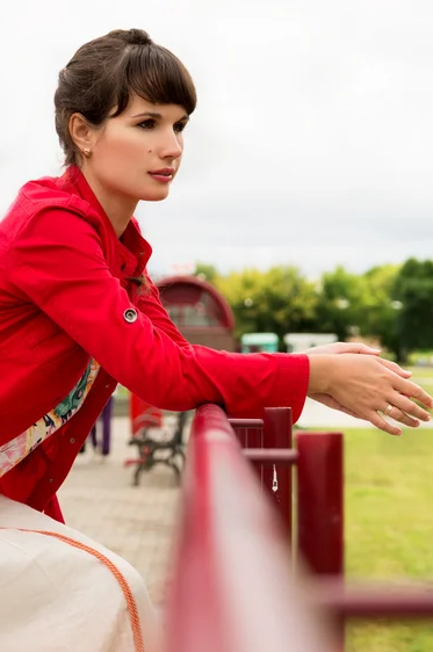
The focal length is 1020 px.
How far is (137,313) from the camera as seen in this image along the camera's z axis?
1908 mm

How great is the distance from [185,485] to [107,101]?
54.7 inches

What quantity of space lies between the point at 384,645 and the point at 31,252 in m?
4.55

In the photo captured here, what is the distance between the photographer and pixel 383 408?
1.94 metres

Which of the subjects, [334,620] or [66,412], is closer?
[334,620]

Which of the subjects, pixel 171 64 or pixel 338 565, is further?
pixel 171 64

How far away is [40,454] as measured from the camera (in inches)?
85.6

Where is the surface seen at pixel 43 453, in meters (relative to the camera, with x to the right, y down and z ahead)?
(-0.37, 0.27, 2.18)

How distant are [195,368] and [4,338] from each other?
38 cm

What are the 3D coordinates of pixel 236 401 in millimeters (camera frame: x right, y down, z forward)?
(38, 148, 1980)

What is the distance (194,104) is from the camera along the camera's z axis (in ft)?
7.45

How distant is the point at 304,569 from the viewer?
116cm

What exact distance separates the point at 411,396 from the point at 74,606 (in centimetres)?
72

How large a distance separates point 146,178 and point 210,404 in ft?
1.73

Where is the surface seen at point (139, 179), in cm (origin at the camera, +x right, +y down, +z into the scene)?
(-16, -31, 215)

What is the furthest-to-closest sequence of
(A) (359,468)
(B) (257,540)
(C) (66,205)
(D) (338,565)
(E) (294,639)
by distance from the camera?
1. (A) (359,468)
2. (C) (66,205)
3. (D) (338,565)
4. (B) (257,540)
5. (E) (294,639)

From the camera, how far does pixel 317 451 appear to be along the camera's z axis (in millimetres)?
1171

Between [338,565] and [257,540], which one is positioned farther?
[338,565]

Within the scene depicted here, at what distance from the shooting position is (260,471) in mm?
1851

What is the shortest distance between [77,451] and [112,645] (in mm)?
582

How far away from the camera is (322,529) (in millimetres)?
1173

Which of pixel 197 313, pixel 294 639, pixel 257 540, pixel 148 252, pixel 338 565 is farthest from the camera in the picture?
pixel 197 313

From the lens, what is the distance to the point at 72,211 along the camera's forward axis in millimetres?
1960
